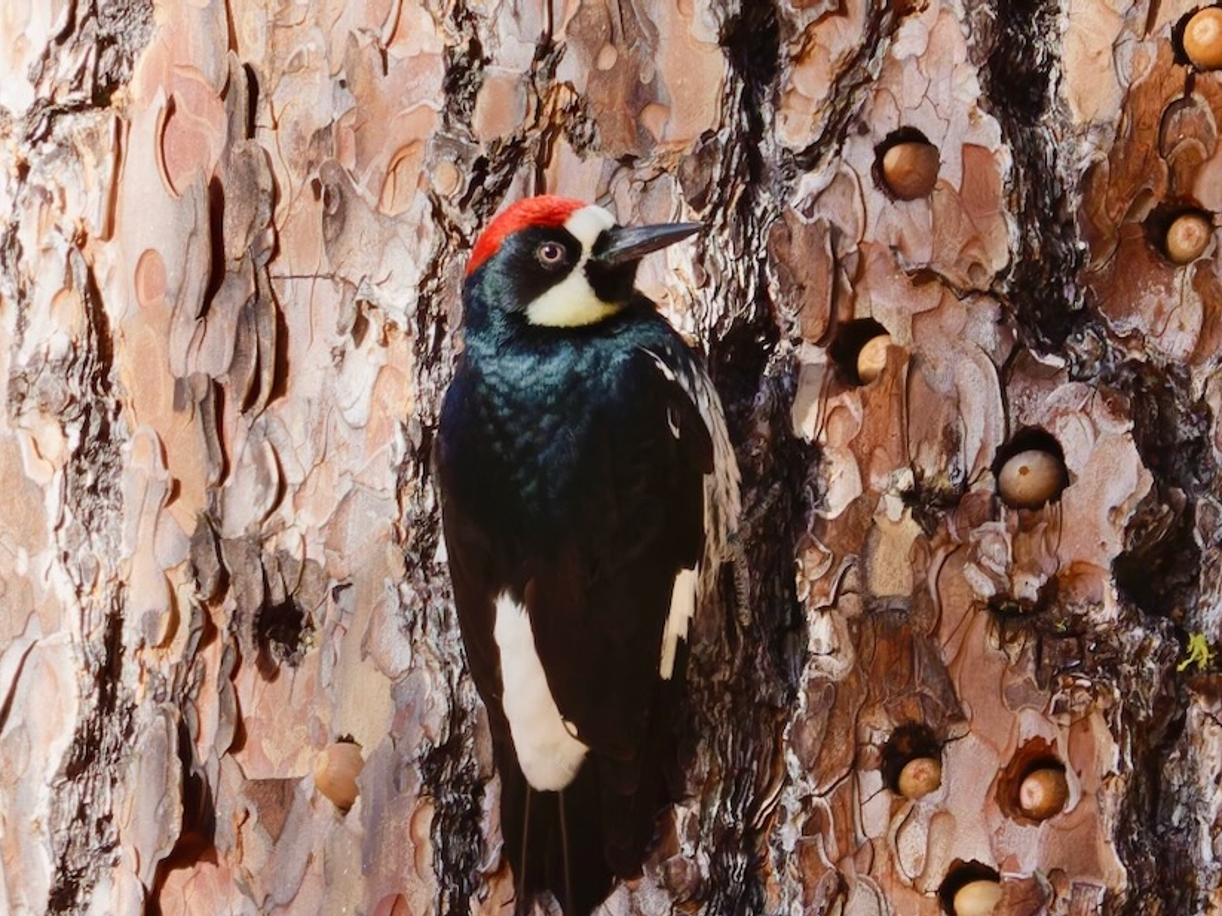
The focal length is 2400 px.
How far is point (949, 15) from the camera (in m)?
0.676
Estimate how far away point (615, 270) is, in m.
0.685
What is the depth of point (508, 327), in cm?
70.0
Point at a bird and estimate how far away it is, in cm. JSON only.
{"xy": [582, 539], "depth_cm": 69.1}
